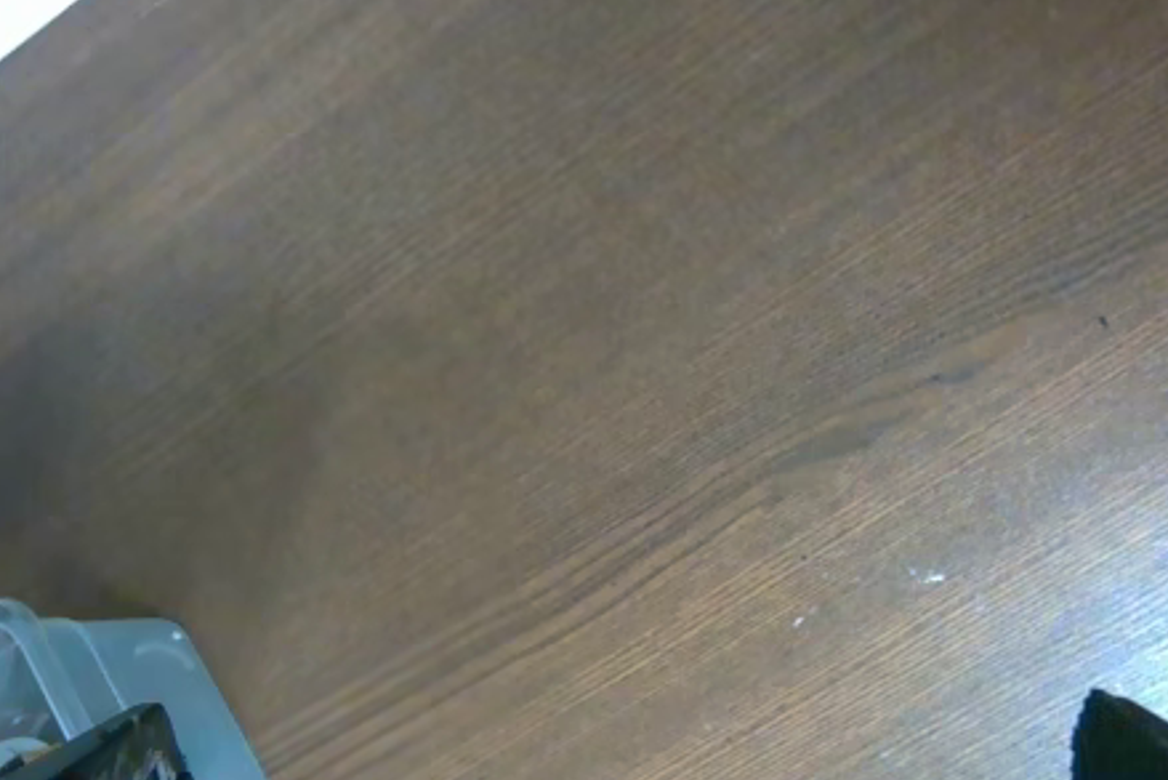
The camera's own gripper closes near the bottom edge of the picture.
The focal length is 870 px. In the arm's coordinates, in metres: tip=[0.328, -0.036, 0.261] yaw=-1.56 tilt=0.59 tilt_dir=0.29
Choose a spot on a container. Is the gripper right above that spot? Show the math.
Container: at (11, 672)
Going straight down, the gripper lands at: (713, 613)
Offset right in the image ~ -0.261 m
Offset up in the image ~ -0.023 m
Image right, in the arm's axes = (cos(yaw), sin(yaw)) = (cos(-1.56), sin(-1.56)) = (0.011, -1.000)
Image up, in the arm's axes = (-sin(yaw), cos(yaw)) = (1.000, 0.011)
Move = offset right * image right + offset up * image up = -0.261 * (0.011, -1.000) + (-0.023) * (1.000, 0.011) = (-0.026, 0.261) m
New position = tip + move = (0.328, -0.036) + (-0.026, 0.261) = (0.302, 0.225) m
Length of the move = sqrt((-0.026)**2 + 0.261**2) = 0.262 m
Lined up (within 0.02 m)? 0.262 >= 0.02, so no
